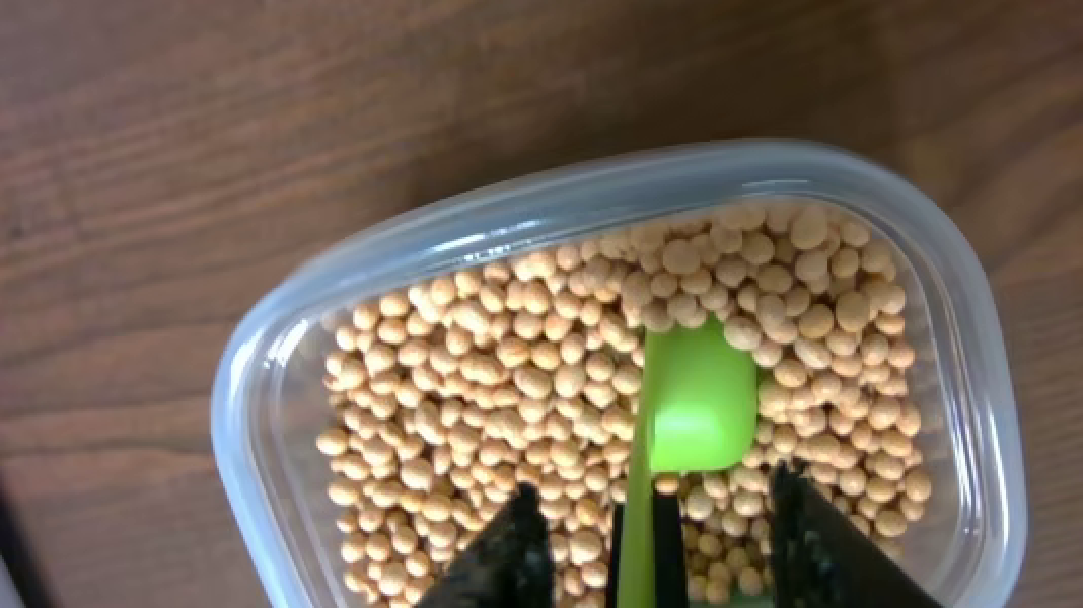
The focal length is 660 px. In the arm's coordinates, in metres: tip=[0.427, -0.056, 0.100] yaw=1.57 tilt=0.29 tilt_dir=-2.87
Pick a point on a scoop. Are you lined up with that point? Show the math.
Scoop: pixel (696, 420)
Where the gripper would land: (656, 444)
Gap right in the picture ≈ 0.008 m
Gap up in the picture ≈ 0.005 m
Picture right, in the arm's axes = (cos(yaw), sin(yaw)) = (cos(1.57), sin(1.57)) = (0.001, 1.000)
Picture up, in the arm's axes = (-sin(yaw), cos(yaw)) = (-1.000, 0.001)
Move = gap right × picture right + gap up × picture up = 0.008 × (0.001, 1.000) + 0.005 × (-1.000, 0.001) = (-0.005, 0.008) m
New position = tip + move = (0.427, -0.056) + (-0.005, 0.008) = (0.422, -0.048) m
Length of the move = √((-0.005)² + 0.008²) = 0.009 m
Lined up (within 0.02 m)? 0.009 < 0.02, so yes
